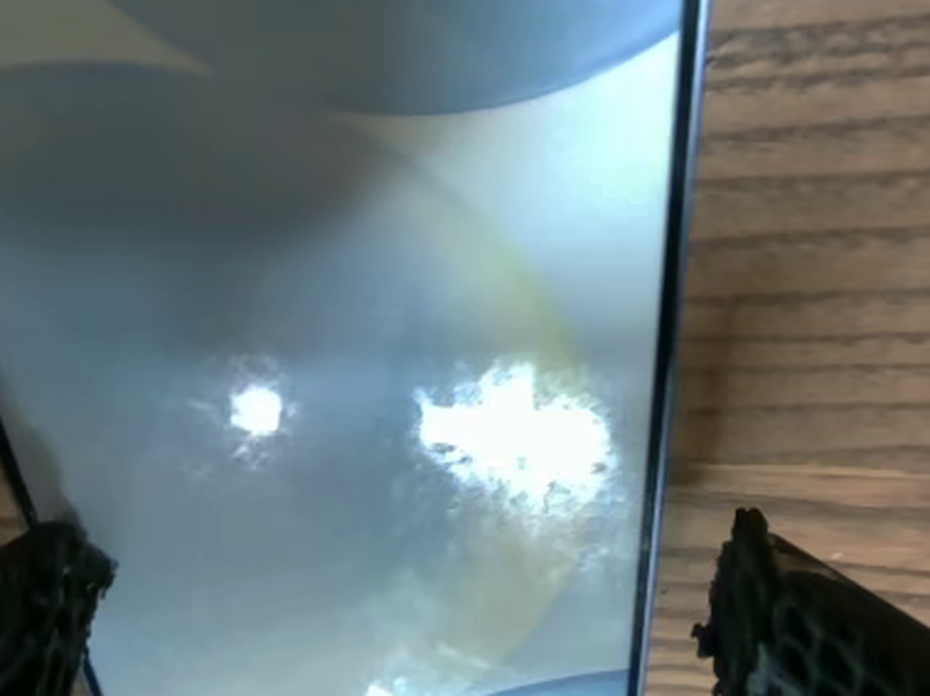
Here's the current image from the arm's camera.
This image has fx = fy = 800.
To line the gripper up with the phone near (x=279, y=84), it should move 0.4 inches left and 2.2 inches up.
